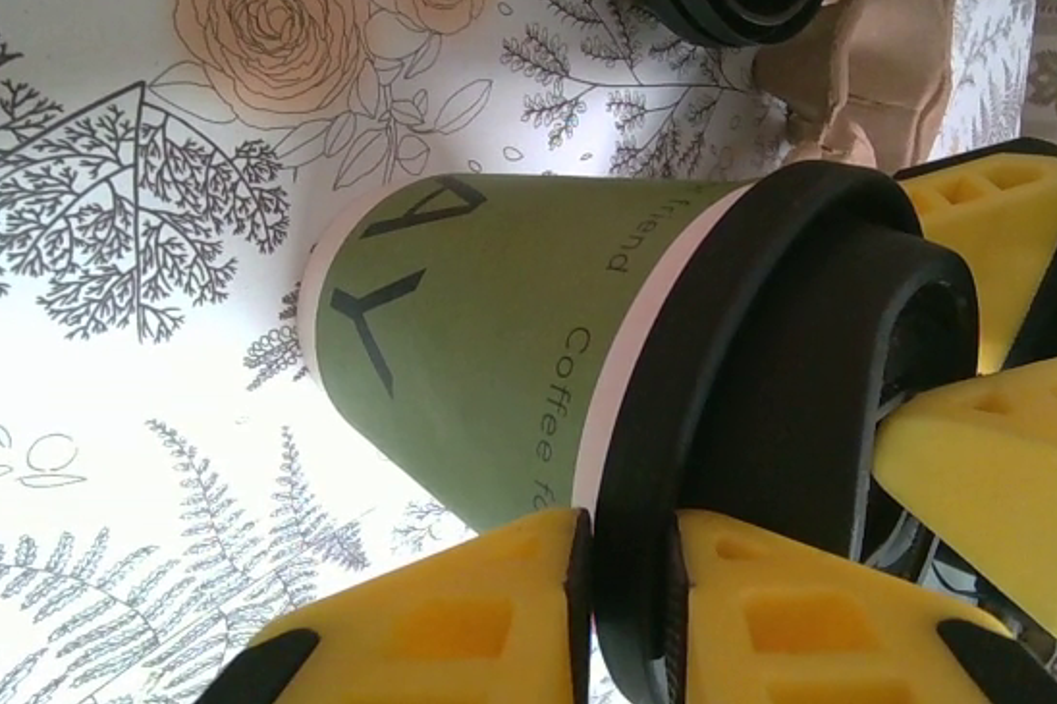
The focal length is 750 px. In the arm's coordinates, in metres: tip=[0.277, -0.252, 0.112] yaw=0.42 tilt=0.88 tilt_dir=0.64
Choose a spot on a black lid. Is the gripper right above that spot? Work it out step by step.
Black lid: at (797, 367)
Where the gripper would land: (519, 490)
Gap right in the image ≈ 0.016 m
Gap up in the image ≈ 0.023 m
Image right, in the arm's axes = (cos(yaw), sin(yaw)) = (cos(0.42), sin(0.42)) = (0.913, 0.408)
Image up, in the arm's axes = (-sin(yaw), cos(yaw)) = (-0.408, 0.913)
Move = gap right × image right + gap up × image up = 0.016 × (0.913, 0.408) + 0.023 × (-0.408, 0.913) = (0.005, 0.028) m
Target = tip + move = (0.277, -0.252) + (0.005, 0.028) = (0.282, -0.224) m
Length of the move = √(0.005² + 0.028²) = 0.028 m
Lined up (within 0.02 m)? 0.028 ≥ 0.02, so no
